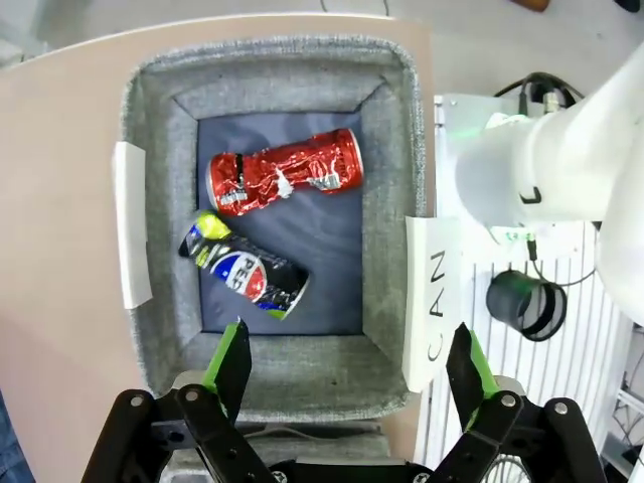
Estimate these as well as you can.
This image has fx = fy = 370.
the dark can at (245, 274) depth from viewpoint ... 29.3 cm
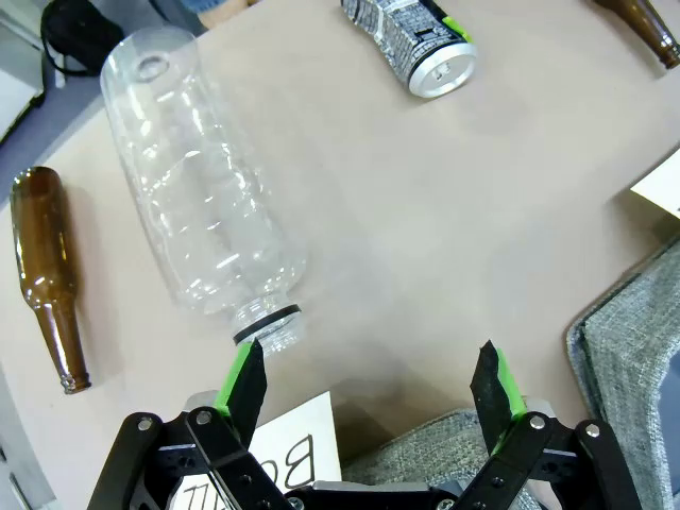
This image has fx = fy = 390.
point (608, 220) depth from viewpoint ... 22.0 cm
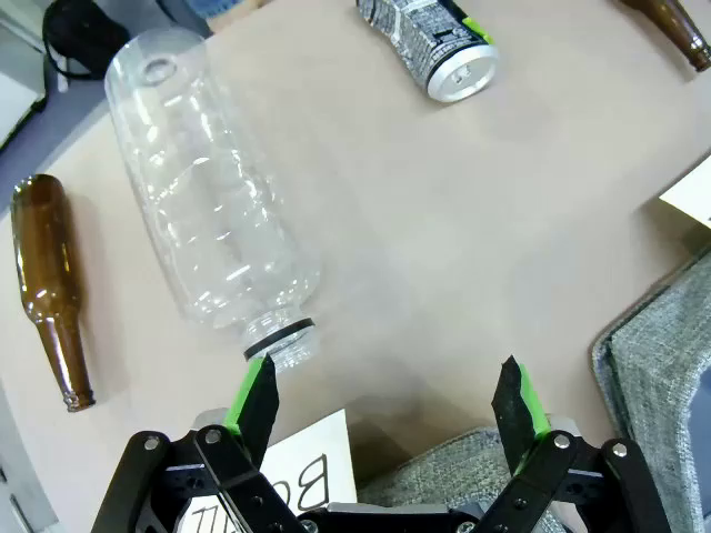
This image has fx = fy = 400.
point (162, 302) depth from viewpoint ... 26.8 cm
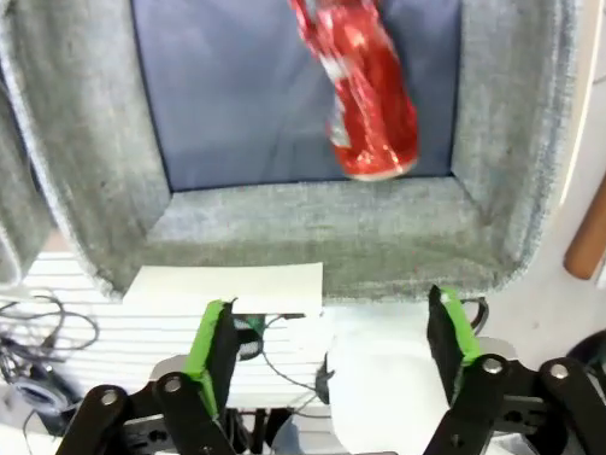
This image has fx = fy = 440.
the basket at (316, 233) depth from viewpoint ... 32.0 cm
